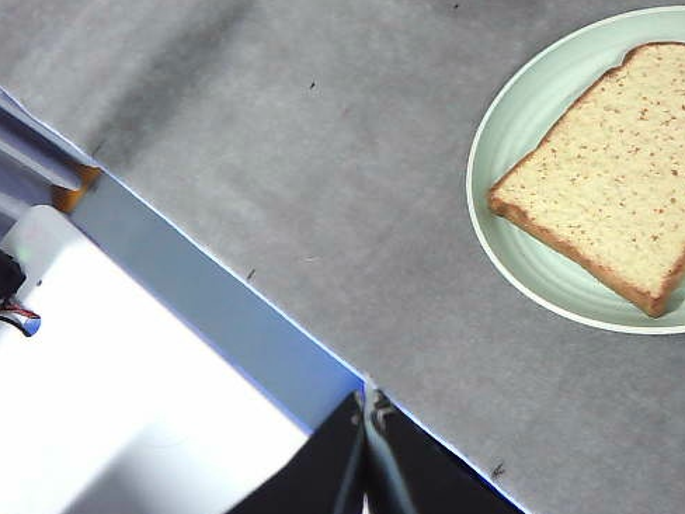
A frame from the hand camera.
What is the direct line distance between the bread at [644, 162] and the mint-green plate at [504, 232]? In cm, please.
8.4
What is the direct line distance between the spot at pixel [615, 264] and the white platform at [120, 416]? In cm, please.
35.1
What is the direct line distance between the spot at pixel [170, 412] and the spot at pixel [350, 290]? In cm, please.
15.7
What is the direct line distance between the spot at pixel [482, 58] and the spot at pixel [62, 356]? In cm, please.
38.5
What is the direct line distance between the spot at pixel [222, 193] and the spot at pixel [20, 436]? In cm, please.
24.2
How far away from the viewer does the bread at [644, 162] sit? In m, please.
0.345
